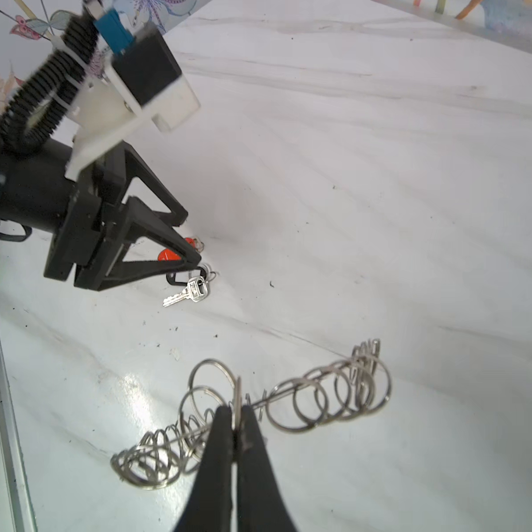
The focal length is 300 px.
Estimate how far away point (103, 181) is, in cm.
19.8
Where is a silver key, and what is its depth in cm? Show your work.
Pixel: (196, 291)
Edge pixels: (162, 305), (207, 283)
Size in pixels = sqrt((207 - 162)^2 + (305 - 283)^2) = 50 px
Real size: about 5.4 cm
Distance from the camera = focal length * real size / size in pixels = 300 * 5.4 / 50 = 32.4 cm
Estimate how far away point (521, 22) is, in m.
0.383
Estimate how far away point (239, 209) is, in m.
0.361
